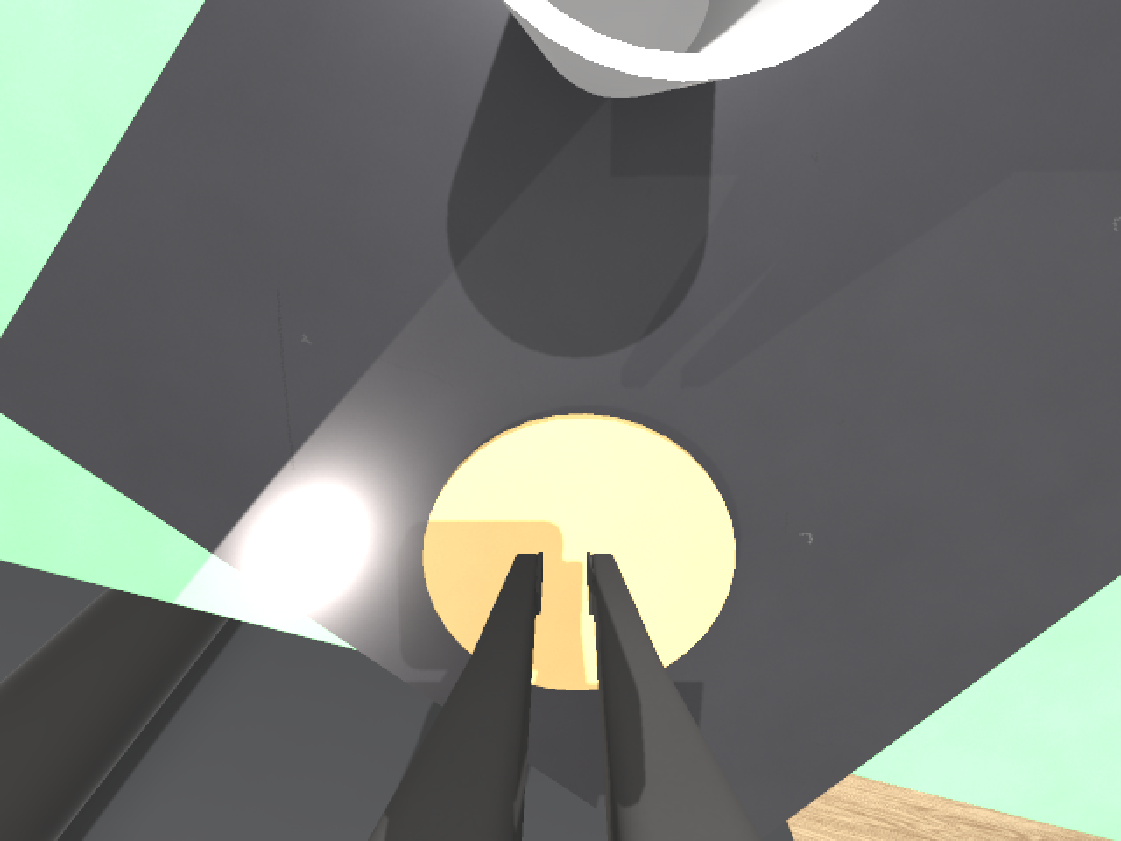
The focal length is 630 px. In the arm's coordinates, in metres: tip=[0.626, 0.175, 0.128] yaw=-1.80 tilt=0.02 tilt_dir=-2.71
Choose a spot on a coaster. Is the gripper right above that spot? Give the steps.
Coaster: at (570, 514)
Where the gripper would land: (562, 484)
Offset right in the picture ≈ 0.002 m
Offset up in the picture ≈ -0.011 m
Picture right, in the arm's axes = (cos(yaw), sin(yaw)) = (cos(-1.80), sin(-1.80)) = (-0.227, -0.974)
Picture up, in the arm's axes = (-sin(yaw), cos(yaw)) = (0.974, -0.227)
Move = offset right · picture right + offset up · picture up = 0.002 · (-0.227, -0.974) + (-0.011) · (0.974, -0.227) = (-0.011, 0.001) m
New position = tip + move = (0.626, 0.175) + (-0.011, 0.001) = (0.615, 0.176) m
Distance to move = √((-0.011)² + 0.001²) = 0.011 m
Lined up (within 0.02 m)? 0.011 < 0.02, so yes
